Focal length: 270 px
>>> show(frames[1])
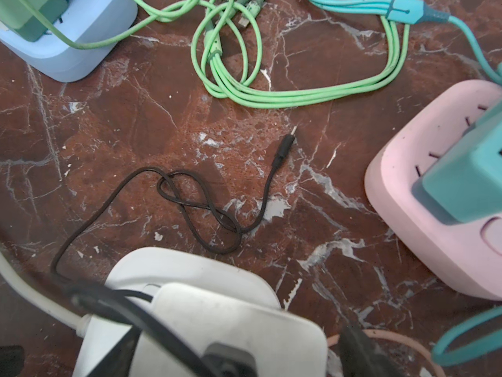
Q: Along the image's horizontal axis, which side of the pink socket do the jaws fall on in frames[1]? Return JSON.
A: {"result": "left"}
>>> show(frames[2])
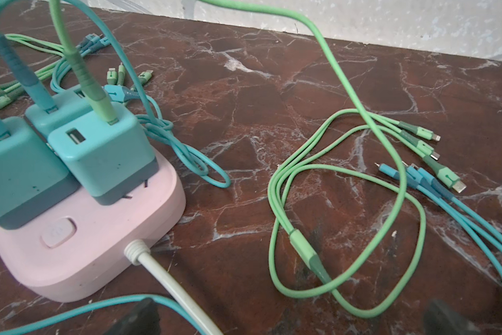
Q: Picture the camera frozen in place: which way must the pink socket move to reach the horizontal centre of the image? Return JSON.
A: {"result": "right"}
